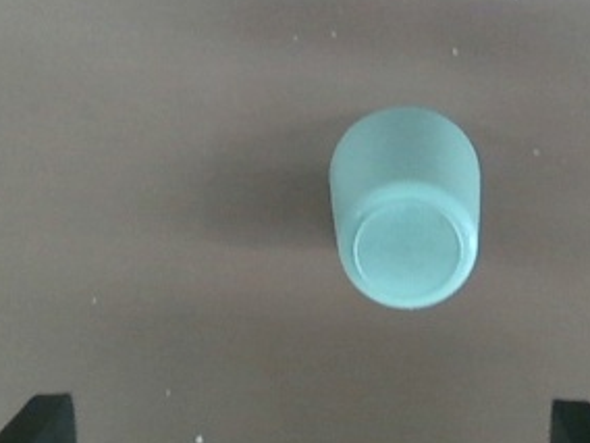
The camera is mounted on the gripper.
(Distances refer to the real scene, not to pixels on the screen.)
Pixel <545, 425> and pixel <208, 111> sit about 253 mm from each other.
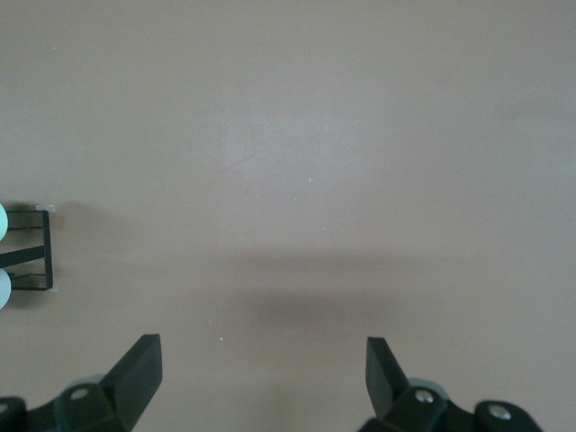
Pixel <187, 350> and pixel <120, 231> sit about 226 mm from each other.
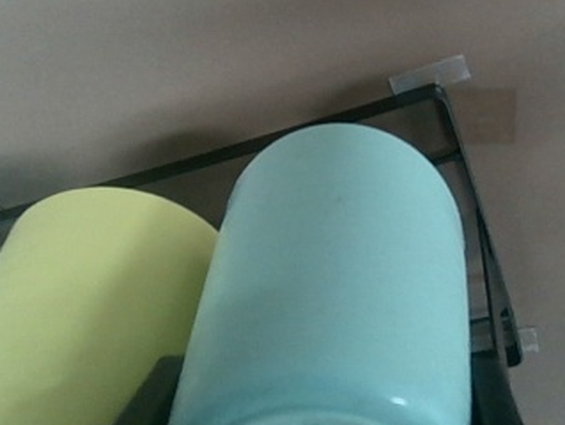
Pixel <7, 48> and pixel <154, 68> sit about 59 mm from each other.
